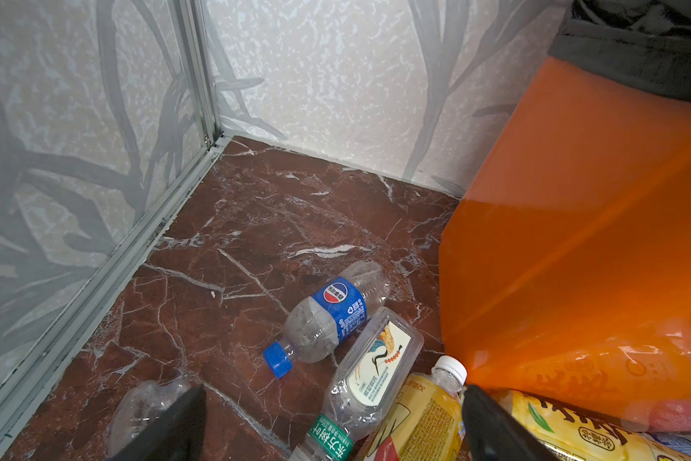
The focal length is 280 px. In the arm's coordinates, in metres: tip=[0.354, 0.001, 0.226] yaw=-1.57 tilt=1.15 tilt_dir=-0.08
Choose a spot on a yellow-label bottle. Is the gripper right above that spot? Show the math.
Yellow-label bottle: at (414, 426)
Going straight down, the gripper lands at: (295, 452)
Offset right in the picture ≈ 0.098 m
Offset up in the picture ≈ 0.015 m
Picture right, in the arm's axes = (cos(yaw), sin(yaw)) = (cos(-1.57), sin(-1.57)) = (0.001, -1.000)
Picture up, in the arm's axes = (-sin(yaw), cos(yaw)) = (1.000, 0.001)
Move = offset right * picture right + offset up * picture up = 0.098 * (0.001, -1.000) + 0.015 * (1.000, 0.001) = (0.015, -0.098) m
Goal = tip + move = (0.354, 0.001) + (0.015, -0.098) = (0.369, -0.097) m
Length of the move = sqrt(0.015^2 + (-0.098)^2) = 0.099 m
Lined up (within 0.02 m)? 0.099 >= 0.02, so no
